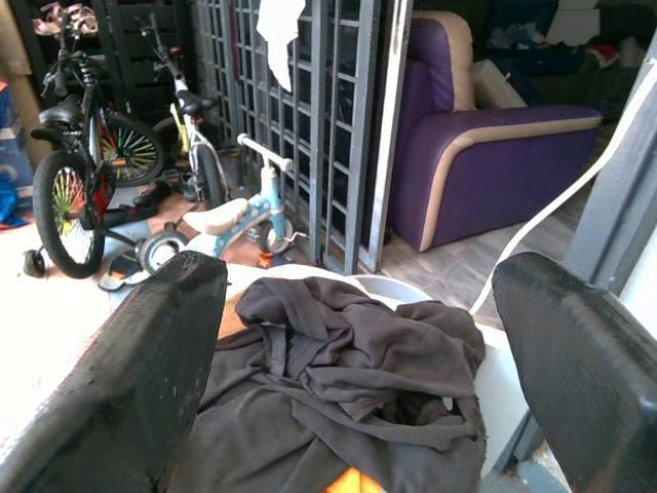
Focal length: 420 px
Input: Tell me how much more distant point (331, 204) is than the black garment located at (338, 381).
Output: 1077 millimeters
Input: Which one is more in the foreground, point (641, 205) or point (188, 209)?
Output: point (641, 205)
Input: Report the depth value at point (38, 212).
Output: 1190 millimeters
Input: Of point (365, 63) and point (372, 271), which one is farther from the camera?
Output: point (372, 271)
